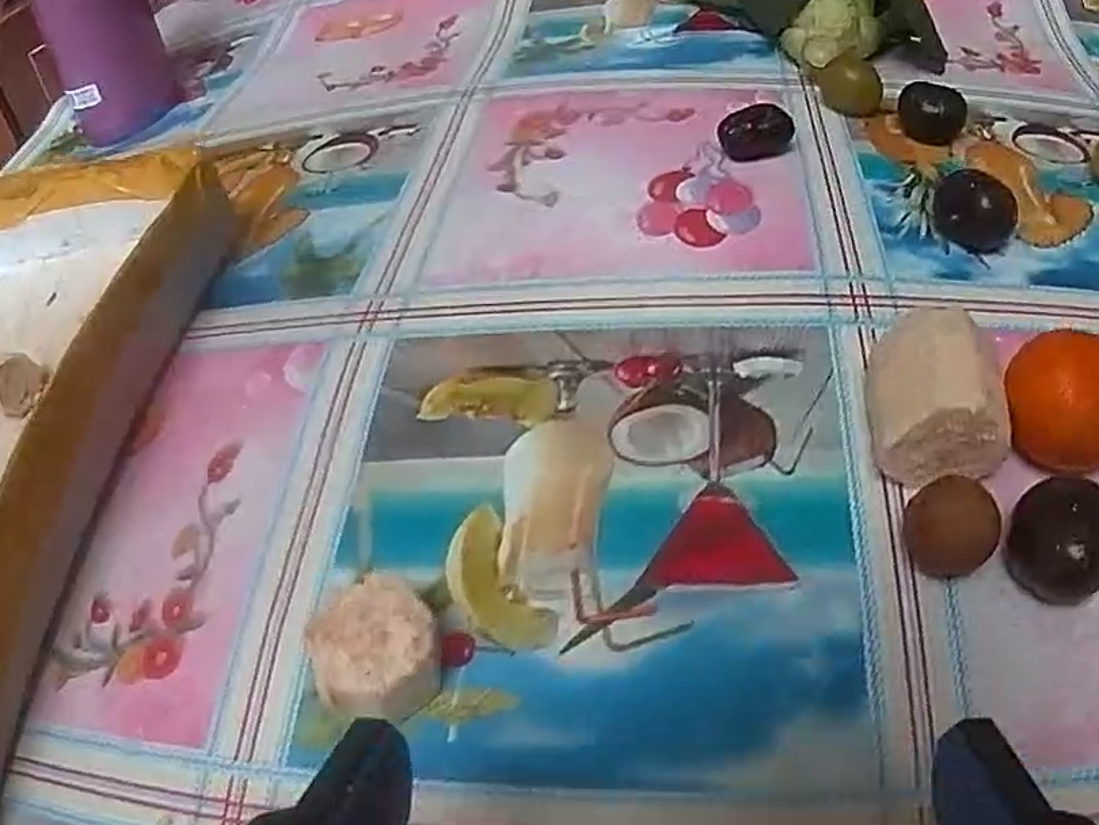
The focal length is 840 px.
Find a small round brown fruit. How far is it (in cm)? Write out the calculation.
Location: (949, 524)
Endpoints: (906, 549), (996, 504)
Apparent size = sqrt((996 - 906)^2 + (549 - 504)^2) = 101 px
Actual size: about 2.2 cm
Distance = focal length * actual size / apparent size = 840 * 2.2 / 101 = 18.3 cm
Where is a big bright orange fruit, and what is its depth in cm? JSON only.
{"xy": [1069, 384], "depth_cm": 17.5}
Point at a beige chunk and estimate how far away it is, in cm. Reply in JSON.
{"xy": [934, 390], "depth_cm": 17.5}
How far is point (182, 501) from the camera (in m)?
0.203
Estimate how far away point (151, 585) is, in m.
0.188
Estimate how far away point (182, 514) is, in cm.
20.0
